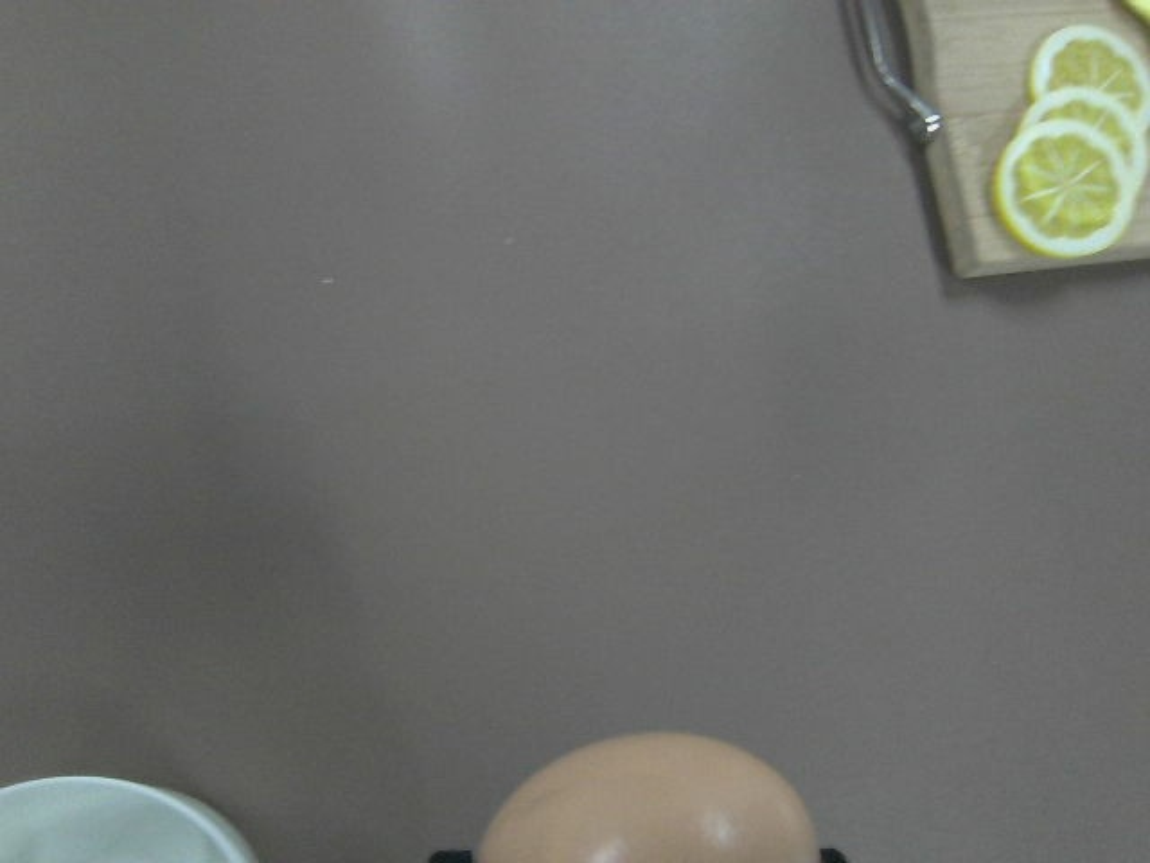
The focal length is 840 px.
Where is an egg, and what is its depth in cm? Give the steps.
Position in the image: (640, 799)
Edge pixels: (511, 797), (798, 797)
Size in the image = 798 − 511 = 287 px
Actual size ≈ 5.2 cm
Distance from the camera = focal length × actual size ÷ size in the image = 840 × 5.2 ÷ 287 = 15.2 cm
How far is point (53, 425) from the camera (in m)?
0.294
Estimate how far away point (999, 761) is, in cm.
31.6
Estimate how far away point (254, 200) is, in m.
0.320
